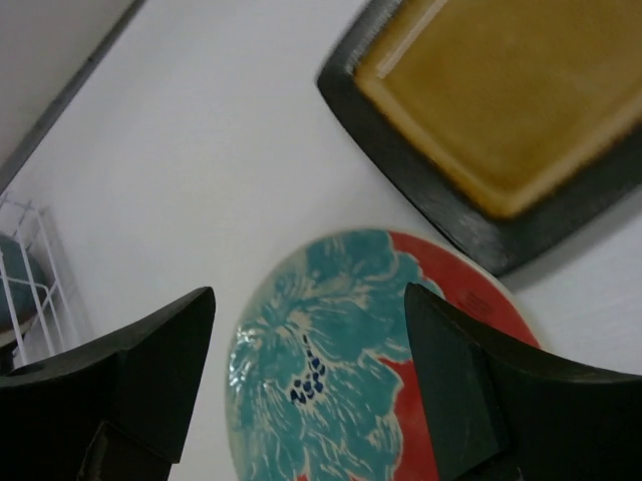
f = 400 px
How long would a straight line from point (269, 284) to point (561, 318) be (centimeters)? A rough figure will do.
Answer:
19 centimeters or so.
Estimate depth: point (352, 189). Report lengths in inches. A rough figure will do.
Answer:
Close to 11 inches.
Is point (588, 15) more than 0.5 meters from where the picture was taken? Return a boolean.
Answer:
false
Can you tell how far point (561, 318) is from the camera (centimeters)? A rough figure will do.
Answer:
20 centimeters from the camera.
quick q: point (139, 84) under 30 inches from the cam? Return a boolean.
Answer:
true
